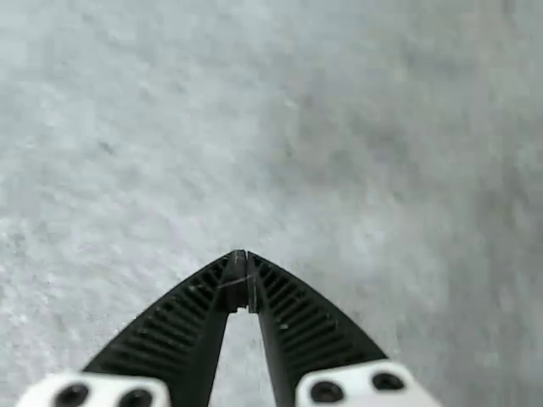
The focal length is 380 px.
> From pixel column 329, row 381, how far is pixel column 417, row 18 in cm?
12.5 centimetres
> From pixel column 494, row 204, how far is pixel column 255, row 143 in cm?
9.5 centimetres
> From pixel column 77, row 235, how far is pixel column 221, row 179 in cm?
6.8 centimetres
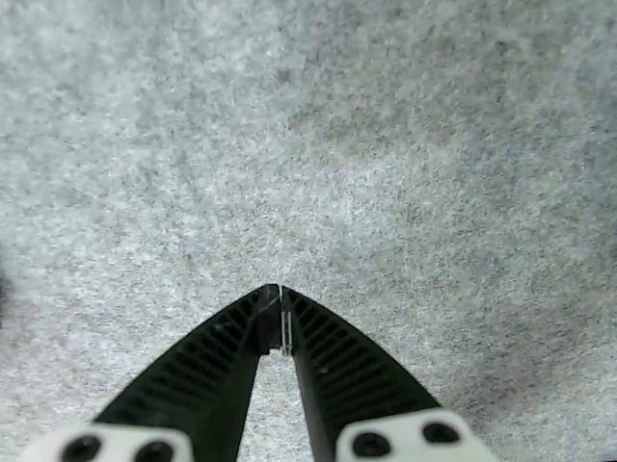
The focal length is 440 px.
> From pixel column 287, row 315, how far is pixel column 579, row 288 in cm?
15.3 centimetres
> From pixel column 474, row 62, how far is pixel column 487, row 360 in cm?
15.2 centimetres
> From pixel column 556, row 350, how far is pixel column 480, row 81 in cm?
15.4 centimetres
